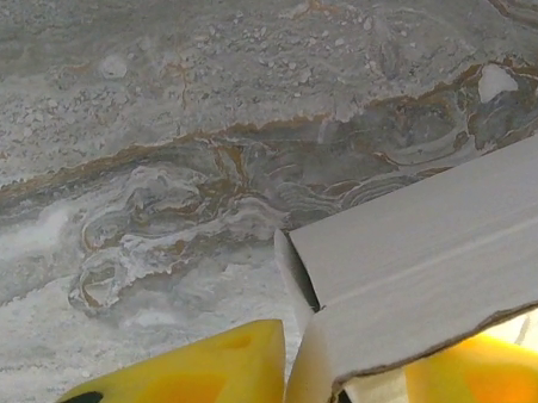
(1) Lateral offset, tool tip to the paper box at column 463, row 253?
Solution: 2.9 centimeters right
(2) Along the approach vector, what's the offset from the TCP to the paper box?
Solution: 2.4 centimeters
